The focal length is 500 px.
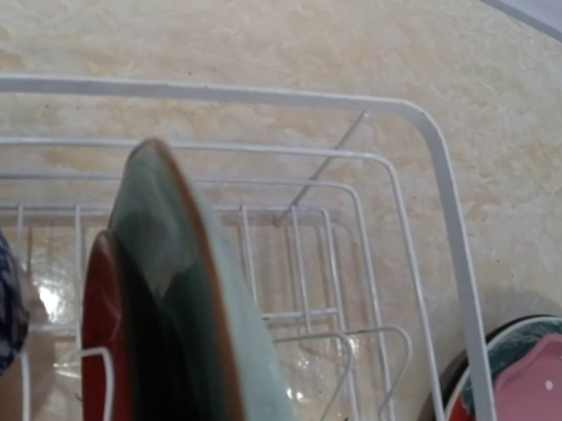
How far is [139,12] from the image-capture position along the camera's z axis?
32.0 cm

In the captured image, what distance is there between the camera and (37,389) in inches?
8.98

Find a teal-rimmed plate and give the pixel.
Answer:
(185,291)

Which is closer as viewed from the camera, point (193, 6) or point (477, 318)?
point (477, 318)

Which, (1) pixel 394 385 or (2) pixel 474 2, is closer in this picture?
(1) pixel 394 385

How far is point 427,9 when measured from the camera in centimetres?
42.8

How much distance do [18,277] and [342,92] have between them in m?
0.257

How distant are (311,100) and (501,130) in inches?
10.88

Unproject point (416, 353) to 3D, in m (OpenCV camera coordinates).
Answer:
(0.087, 0.092, 0.309)

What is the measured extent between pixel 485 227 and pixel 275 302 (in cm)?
18.1

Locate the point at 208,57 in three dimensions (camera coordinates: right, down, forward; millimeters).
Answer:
(-49, -103, 327)

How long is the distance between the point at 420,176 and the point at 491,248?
0.078m

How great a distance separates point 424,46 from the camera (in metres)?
0.408

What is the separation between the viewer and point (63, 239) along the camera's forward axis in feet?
0.843

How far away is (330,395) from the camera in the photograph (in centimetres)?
28.1

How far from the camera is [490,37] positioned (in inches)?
17.70

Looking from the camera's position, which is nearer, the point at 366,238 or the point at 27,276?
the point at 27,276

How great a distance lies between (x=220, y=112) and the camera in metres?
0.316
